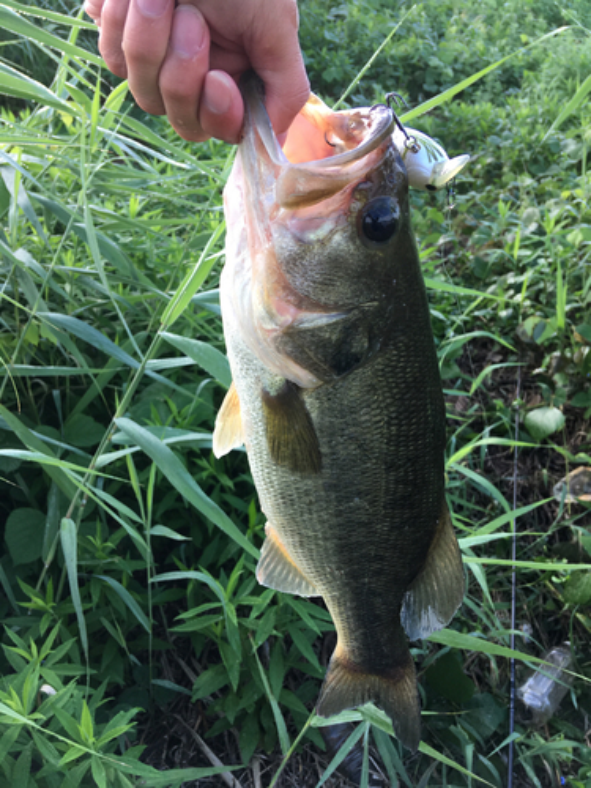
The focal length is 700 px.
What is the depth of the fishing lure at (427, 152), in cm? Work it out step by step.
Endpoints: (385, 98), (465, 167)
Actual size ≈ 5.8 cm
Apparent size = √((465 - 385)² + (167 - 98)²) = 106 px
Depth = focal length · actual size / apparent size = 700 · 5.8 / 106 = 38.3 cm
